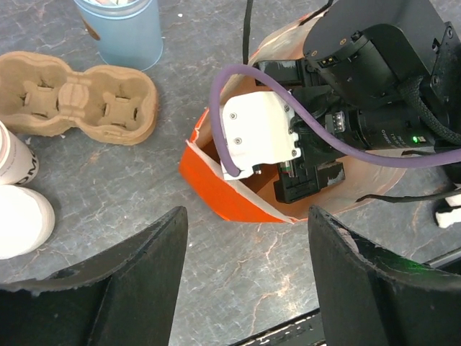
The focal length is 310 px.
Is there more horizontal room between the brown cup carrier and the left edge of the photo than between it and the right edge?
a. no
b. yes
a

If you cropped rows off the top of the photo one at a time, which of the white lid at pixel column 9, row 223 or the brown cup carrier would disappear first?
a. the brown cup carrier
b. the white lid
a

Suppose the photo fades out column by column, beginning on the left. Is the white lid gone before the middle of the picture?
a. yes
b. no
a

